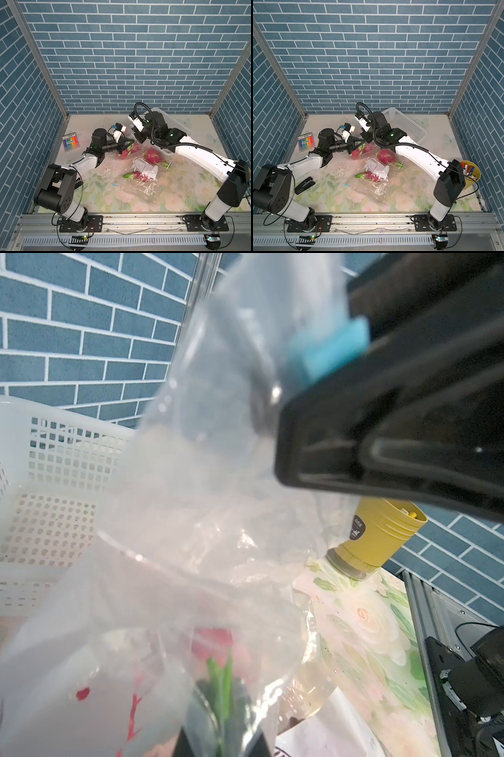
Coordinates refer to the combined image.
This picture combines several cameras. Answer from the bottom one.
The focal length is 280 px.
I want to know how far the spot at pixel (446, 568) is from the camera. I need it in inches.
27.2 inches
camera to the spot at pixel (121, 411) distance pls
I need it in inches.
23.8 inches
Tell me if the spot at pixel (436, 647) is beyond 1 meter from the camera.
no
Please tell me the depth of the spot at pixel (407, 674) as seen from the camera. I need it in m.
0.455 meters
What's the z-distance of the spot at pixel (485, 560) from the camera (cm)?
66.3 centimeters
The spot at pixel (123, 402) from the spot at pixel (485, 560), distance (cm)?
84.2 centimeters
